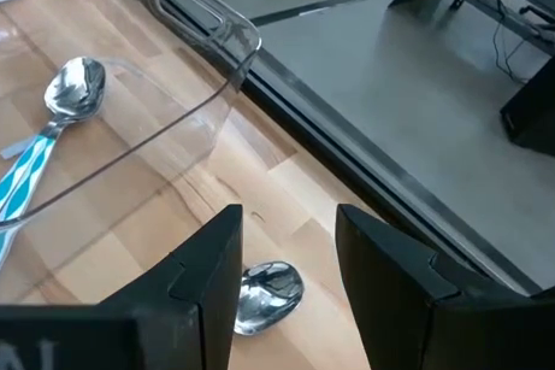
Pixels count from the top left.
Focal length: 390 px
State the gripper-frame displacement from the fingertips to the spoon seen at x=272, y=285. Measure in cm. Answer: left 0.4 cm / down 11.3 cm / forward 11.5 cm
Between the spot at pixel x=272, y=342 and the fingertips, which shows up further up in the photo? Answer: the fingertips
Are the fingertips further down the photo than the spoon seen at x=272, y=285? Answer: no
